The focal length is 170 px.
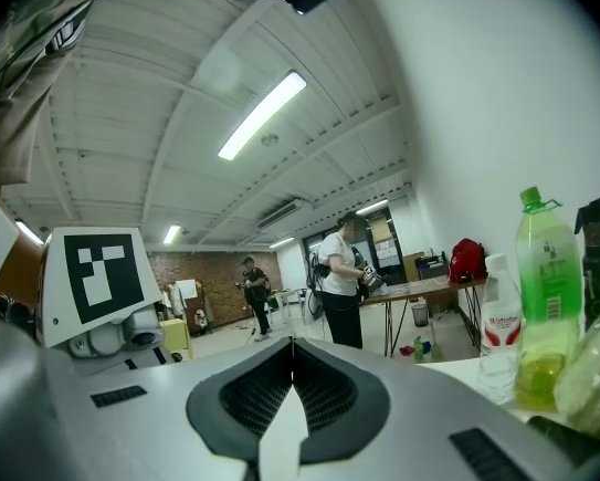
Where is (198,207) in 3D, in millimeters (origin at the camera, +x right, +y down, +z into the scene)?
(-2177, -753, 3249)

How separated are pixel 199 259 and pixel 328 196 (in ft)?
13.607

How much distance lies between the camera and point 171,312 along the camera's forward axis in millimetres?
3245

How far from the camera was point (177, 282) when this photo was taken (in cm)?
376.4

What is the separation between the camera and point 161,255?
3815 mm

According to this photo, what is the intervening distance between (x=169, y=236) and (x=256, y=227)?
2.349m

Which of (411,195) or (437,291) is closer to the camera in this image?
(437,291)

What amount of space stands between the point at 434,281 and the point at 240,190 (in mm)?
3329

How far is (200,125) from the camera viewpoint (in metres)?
1.610

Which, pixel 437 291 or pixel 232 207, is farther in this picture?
pixel 232 207

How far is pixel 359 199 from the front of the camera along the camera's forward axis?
15.200ft

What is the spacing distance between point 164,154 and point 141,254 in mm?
2345

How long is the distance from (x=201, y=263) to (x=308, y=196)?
3.680 m

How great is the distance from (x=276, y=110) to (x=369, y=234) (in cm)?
434.0

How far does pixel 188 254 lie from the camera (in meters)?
4.374

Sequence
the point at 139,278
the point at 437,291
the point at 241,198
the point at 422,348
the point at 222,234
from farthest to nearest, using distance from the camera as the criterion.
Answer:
1. the point at 222,234
2. the point at 241,198
3. the point at 422,348
4. the point at 437,291
5. the point at 139,278

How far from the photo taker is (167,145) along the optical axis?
1472 millimetres

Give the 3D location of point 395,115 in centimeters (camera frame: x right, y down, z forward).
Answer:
(138.8, -185.1, 200.1)

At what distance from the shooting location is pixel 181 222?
11.776ft

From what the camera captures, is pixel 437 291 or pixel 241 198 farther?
pixel 241 198

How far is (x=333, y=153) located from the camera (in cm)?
271.1

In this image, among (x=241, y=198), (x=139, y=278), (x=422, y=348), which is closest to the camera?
(x=139, y=278)

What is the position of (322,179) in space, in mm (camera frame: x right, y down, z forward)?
(471, -1293, 3469)
